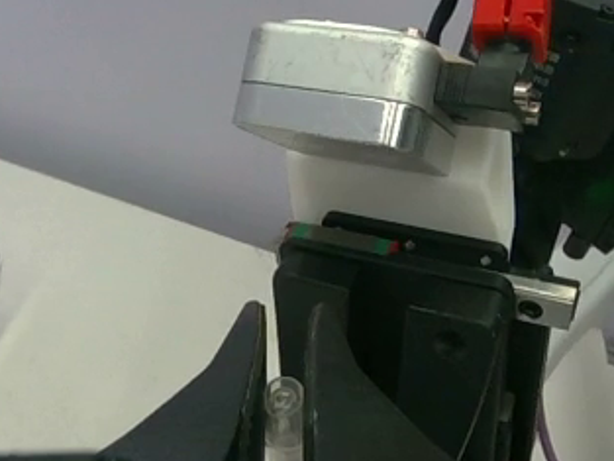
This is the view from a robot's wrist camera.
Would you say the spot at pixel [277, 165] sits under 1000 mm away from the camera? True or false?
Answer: true
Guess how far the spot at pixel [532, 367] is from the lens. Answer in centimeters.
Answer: around 21.0 cm
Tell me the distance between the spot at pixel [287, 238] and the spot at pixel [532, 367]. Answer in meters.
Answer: around 0.077 m
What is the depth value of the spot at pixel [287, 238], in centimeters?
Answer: around 20.1 cm
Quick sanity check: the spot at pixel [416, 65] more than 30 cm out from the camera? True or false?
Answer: false
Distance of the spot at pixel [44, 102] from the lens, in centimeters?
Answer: around 78.6 cm
